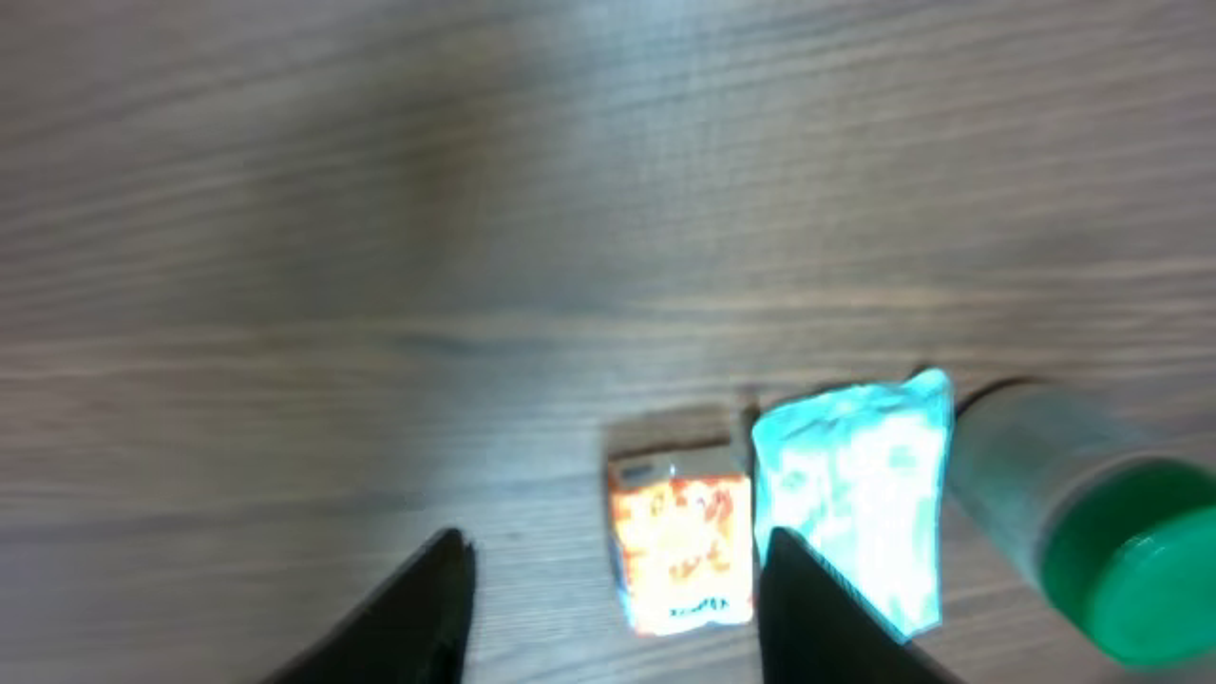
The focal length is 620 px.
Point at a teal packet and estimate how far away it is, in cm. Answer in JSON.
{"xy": [855, 439], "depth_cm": 23.4}
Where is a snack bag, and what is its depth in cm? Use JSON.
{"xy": [677, 491], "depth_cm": 22.6}
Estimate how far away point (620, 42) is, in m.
0.18
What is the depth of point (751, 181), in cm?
20.6
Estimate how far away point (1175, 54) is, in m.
0.20
